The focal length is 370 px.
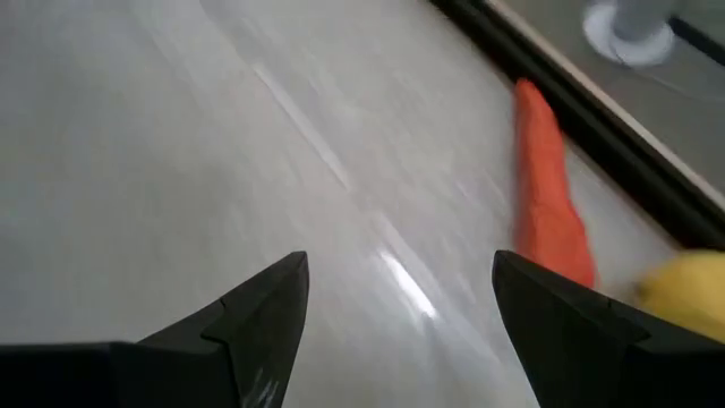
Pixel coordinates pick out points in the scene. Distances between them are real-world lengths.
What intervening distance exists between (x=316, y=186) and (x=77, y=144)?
18.0cm

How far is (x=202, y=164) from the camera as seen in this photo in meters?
0.249

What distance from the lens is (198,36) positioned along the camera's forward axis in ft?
0.960

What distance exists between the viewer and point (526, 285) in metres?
0.087

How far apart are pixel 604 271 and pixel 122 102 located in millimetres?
343

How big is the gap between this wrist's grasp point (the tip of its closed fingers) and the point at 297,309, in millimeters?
33

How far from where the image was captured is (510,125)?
0.244 m

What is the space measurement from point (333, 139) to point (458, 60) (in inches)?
4.31

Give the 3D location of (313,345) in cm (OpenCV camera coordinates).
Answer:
(-3.0, 7.5, 20.2)

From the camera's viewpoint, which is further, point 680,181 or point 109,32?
point 109,32

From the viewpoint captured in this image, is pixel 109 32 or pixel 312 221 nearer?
pixel 312 221

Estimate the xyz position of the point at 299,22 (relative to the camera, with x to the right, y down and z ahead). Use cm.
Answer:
(-5.4, -14.8, 29.2)

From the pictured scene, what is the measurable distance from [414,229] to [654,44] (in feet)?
0.736

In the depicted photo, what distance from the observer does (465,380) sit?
191 mm

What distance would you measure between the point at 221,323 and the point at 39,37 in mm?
378

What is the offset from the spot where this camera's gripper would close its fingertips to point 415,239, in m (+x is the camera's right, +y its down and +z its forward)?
(0.018, 0.001, 0.111)

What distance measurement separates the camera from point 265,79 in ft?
0.893

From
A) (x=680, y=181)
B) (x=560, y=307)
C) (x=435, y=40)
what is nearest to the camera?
(x=560, y=307)

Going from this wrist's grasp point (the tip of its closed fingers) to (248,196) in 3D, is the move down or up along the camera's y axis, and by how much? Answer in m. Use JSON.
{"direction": "up", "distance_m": 0.026}

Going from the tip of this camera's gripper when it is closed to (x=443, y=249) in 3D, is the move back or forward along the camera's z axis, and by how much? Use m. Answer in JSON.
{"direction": "forward", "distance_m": 0.107}

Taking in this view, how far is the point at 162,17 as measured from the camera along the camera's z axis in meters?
0.303

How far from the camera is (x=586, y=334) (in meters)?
0.068

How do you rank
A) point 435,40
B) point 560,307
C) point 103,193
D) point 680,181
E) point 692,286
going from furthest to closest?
point 435,40 > point 103,193 > point 680,181 > point 692,286 > point 560,307

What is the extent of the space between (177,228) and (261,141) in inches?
3.09

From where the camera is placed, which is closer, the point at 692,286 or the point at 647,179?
the point at 692,286

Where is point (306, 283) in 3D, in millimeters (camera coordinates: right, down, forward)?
(-17, 21, 102)

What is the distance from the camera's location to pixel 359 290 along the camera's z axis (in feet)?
0.693
